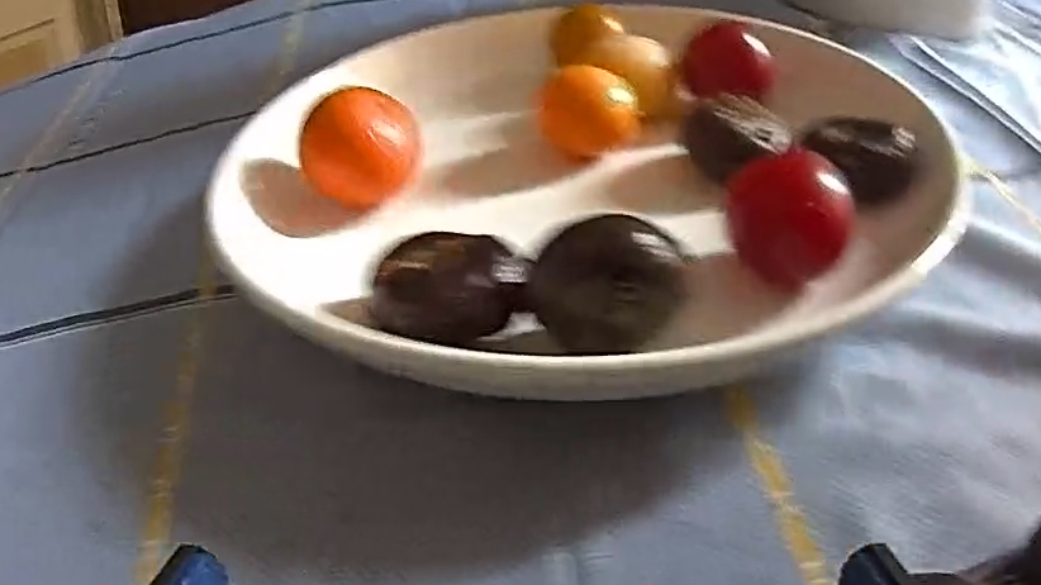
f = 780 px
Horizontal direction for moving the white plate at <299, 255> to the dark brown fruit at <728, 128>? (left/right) right
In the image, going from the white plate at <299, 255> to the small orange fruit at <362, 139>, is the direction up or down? up
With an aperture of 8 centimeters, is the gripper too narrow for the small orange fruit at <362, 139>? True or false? false
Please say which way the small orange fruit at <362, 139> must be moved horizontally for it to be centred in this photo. right
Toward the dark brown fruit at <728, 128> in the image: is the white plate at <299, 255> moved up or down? up
